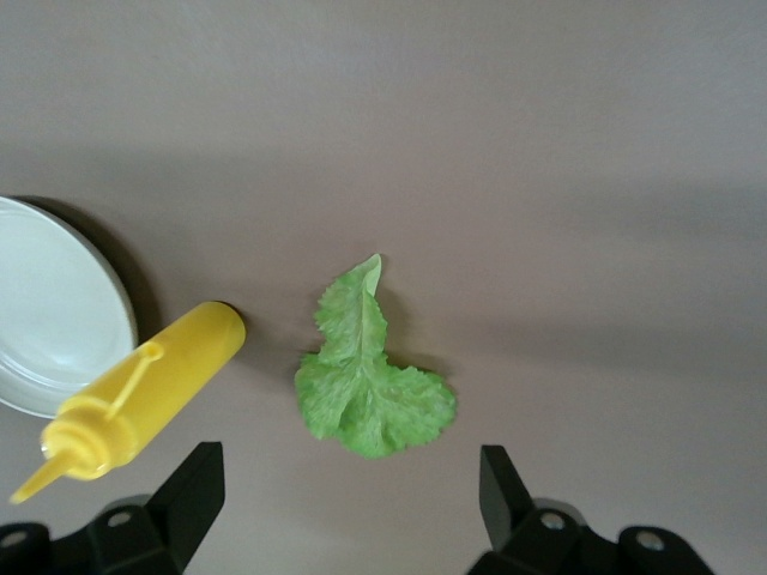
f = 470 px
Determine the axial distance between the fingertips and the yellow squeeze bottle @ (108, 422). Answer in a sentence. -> The forward offset of the yellow squeeze bottle @ (108, 422) from the gripper's fingertips along the gripper's pointing direction is 7.2 centimetres.
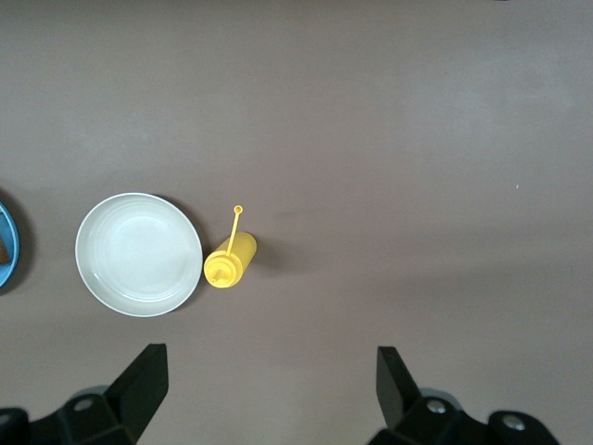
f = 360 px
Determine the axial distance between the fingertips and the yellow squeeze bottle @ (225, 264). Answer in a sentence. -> The forward offset of the yellow squeeze bottle @ (225, 264) from the gripper's fingertips along the gripper's pointing direction is 25.6 centimetres.
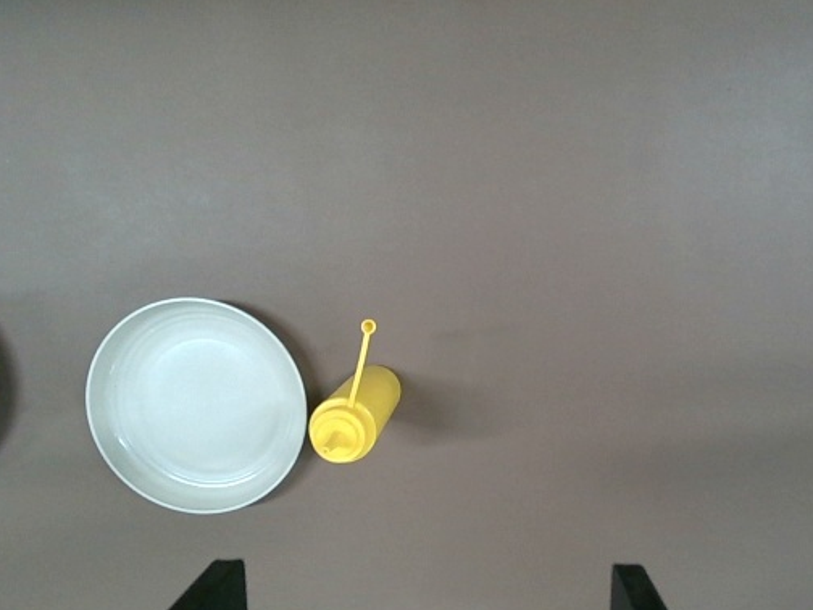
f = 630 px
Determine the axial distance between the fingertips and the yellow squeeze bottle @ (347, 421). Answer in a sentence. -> The forward offset of the yellow squeeze bottle @ (347, 421) from the gripper's fingertips along the gripper's pointing direction is 25.9 centimetres.
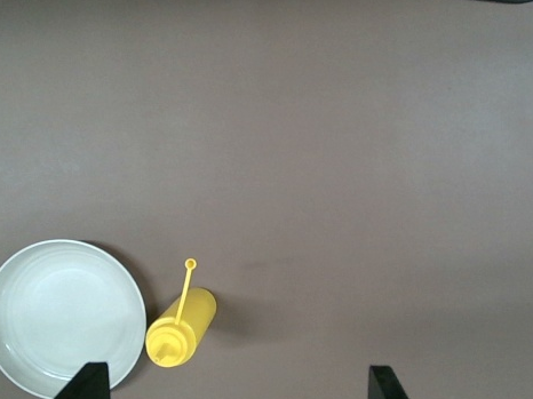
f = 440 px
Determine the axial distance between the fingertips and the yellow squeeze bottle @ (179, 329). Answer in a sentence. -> The forward offset of the yellow squeeze bottle @ (179, 329) from the gripper's fingertips along the gripper's pointing direction is 23.0 centimetres.
